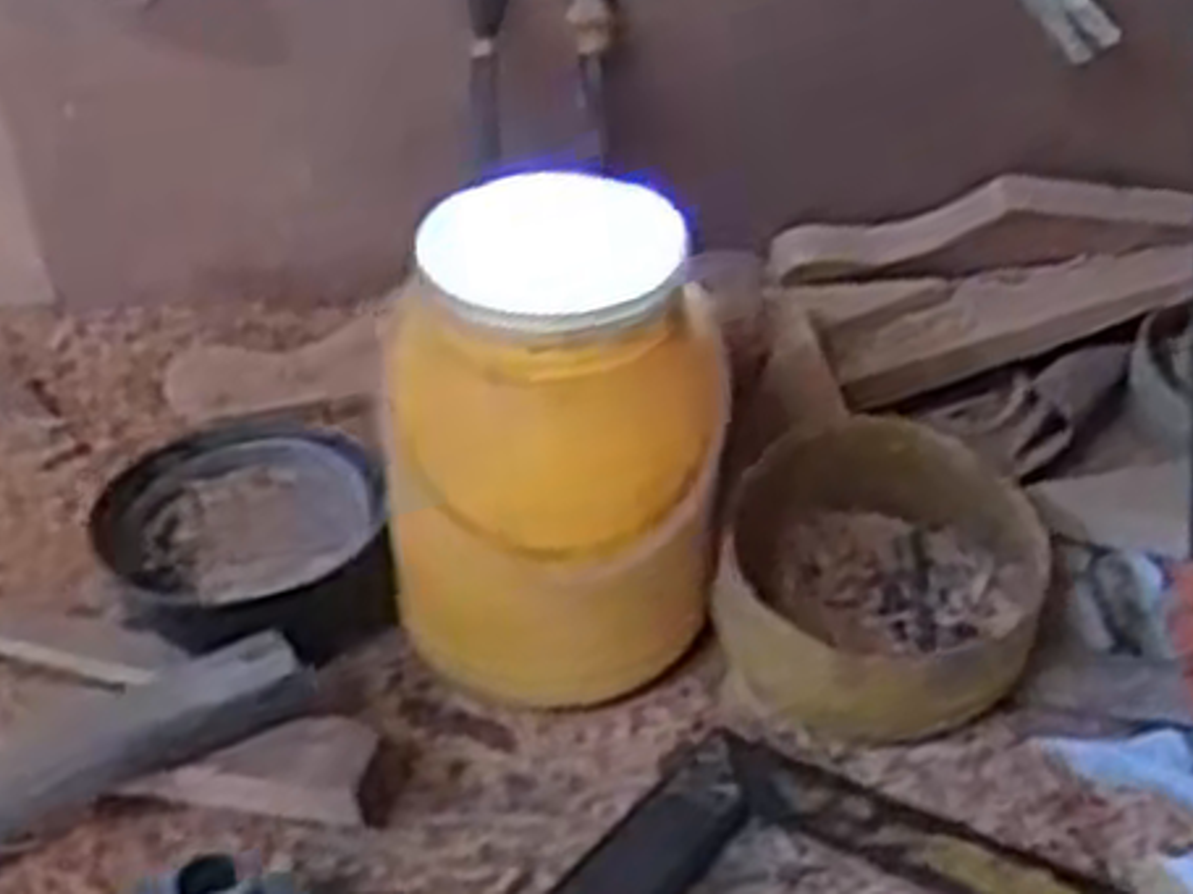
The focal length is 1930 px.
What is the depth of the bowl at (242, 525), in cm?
96.0
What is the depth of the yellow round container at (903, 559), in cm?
95.4
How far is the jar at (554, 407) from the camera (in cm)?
89.6
